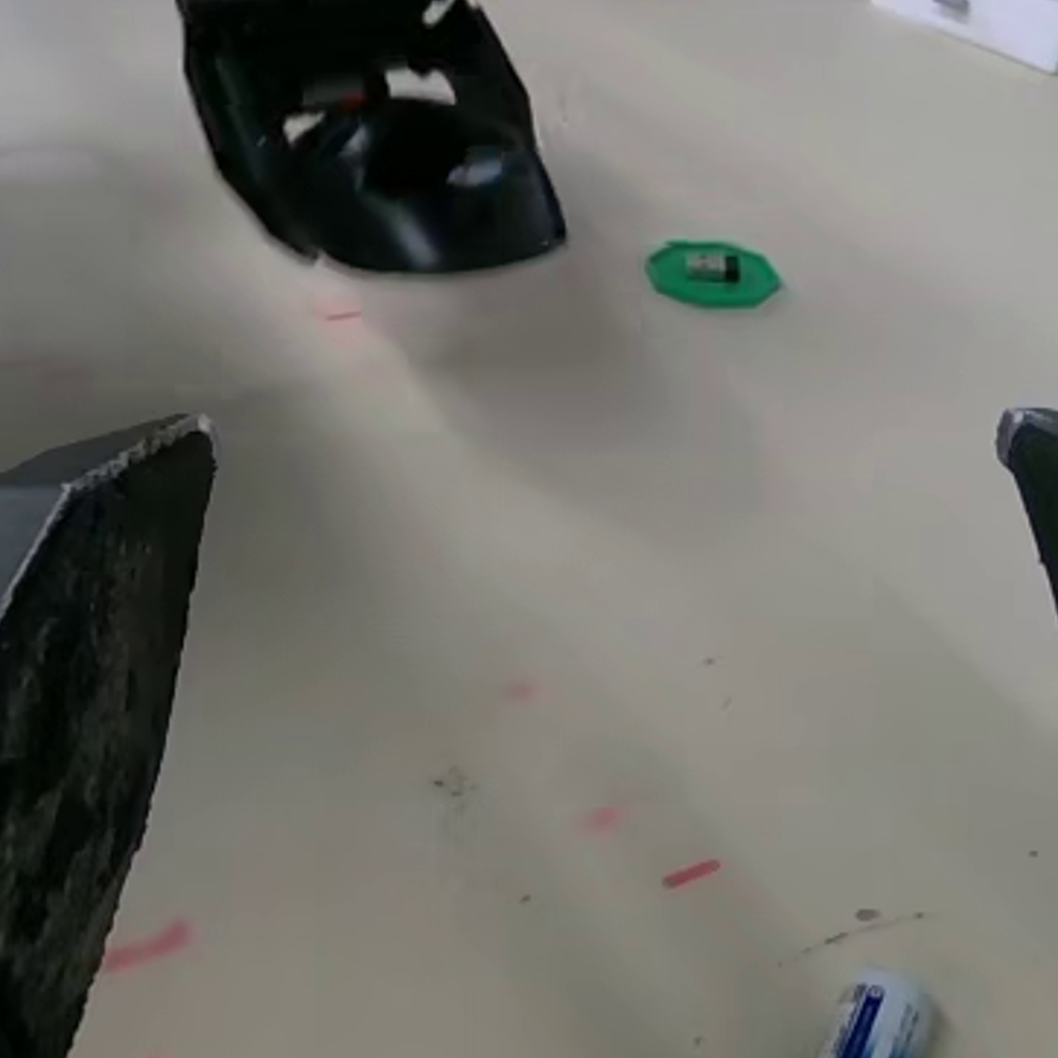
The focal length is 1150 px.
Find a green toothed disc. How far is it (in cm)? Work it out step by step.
Position in the image: (709, 278)
Edge pixels: (648, 273), (779, 273)
Size in pixels = 779 - 648 = 131 px
Actual size ≈ 5.0 cm
Distance from the camera = focal length × actual size / size in pixels = 1150 × 5.0 / 131 = 43.9 cm
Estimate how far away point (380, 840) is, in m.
0.22
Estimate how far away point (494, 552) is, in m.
0.29
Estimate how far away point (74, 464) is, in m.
0.08
